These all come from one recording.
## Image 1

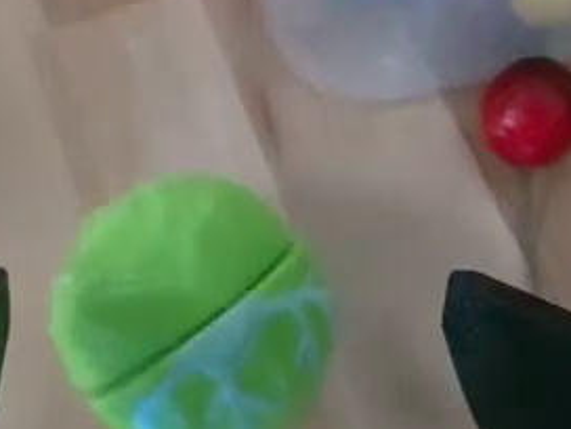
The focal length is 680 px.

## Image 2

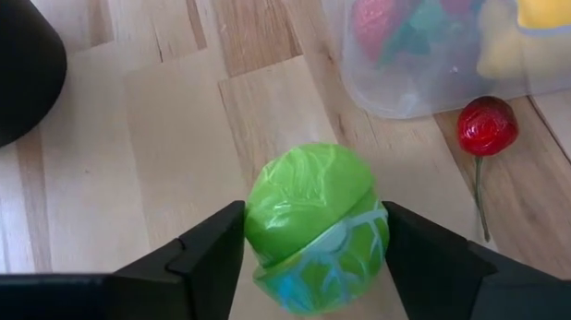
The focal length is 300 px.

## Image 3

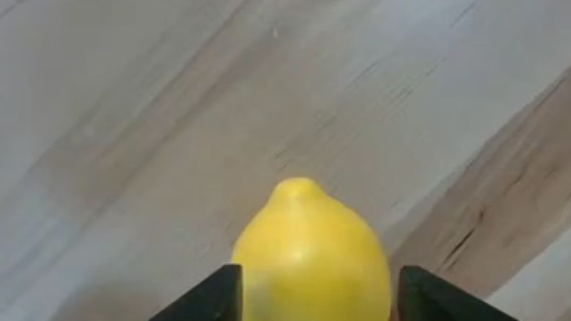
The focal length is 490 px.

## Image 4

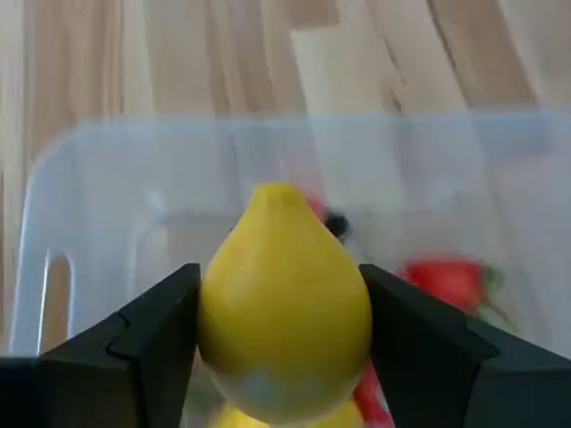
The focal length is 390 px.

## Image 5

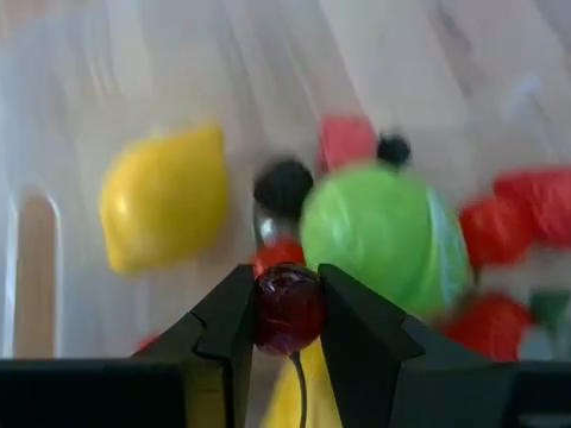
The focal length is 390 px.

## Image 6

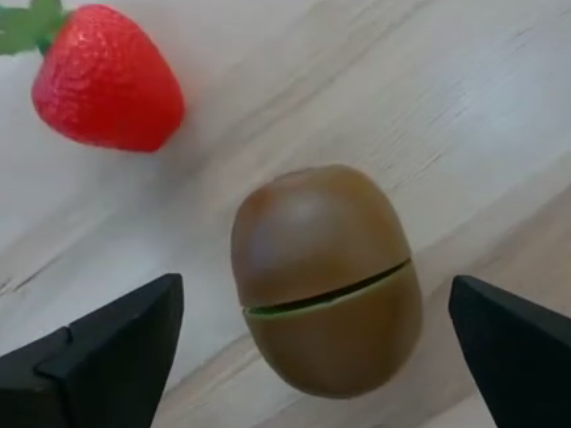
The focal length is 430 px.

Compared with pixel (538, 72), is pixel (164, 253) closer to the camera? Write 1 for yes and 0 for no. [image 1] 1
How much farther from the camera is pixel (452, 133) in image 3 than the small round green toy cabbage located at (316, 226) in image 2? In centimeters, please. 6.5 centimetres.
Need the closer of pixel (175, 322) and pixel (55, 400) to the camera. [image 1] Pixel (175, 322).
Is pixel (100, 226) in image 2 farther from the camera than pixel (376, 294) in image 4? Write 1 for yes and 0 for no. 1
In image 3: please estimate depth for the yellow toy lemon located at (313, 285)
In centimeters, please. 12.0 centimetres.
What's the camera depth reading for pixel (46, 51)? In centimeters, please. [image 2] 13.9 centimetres.
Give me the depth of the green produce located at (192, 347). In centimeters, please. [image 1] 10.6 centimetres.
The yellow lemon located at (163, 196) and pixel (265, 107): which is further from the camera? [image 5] Pixel (265, 107).
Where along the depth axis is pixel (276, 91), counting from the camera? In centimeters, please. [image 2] 13.4 centimetres.
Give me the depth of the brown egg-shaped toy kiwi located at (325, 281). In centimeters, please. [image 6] 10.7 centimetres.
